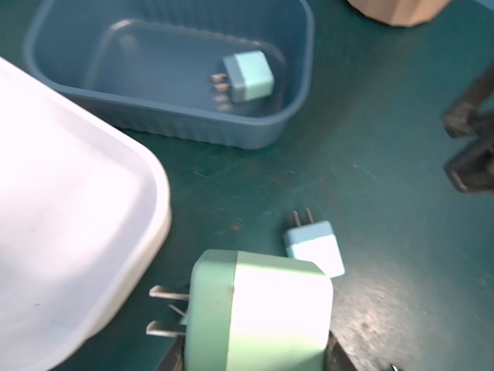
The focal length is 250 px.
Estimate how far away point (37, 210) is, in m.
0.23
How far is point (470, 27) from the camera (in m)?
0.34
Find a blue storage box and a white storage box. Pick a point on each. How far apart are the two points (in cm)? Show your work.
Blue storage box: at (139, 24), depth ≈ 29.7 cm
White storage box: at (34, 197), depth ≈ 23.1 cm
Offset across the image ≈ 20.0 cm
Depth offset = 29.7 - 23.1 = 6.6 cm
Total distance = √(offset across the image² + depth offset²) = √(20.0² + 6.6²) = 21.1 cm
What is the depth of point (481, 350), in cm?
22.3
